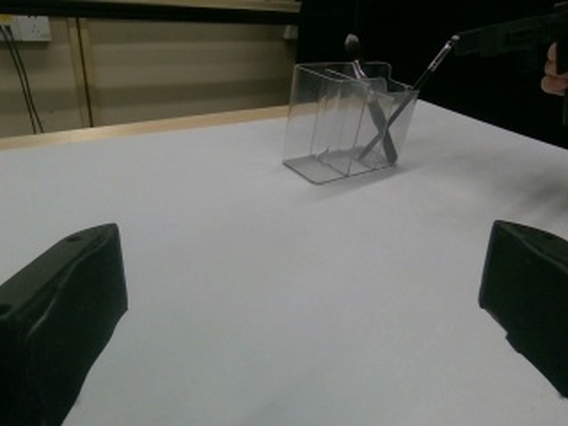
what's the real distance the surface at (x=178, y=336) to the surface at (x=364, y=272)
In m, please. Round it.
0.13 m

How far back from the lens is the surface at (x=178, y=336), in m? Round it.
0.20 m

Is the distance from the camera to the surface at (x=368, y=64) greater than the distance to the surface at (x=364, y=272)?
Yes

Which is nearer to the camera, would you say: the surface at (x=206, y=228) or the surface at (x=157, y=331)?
The surface at (x=157, y=331)

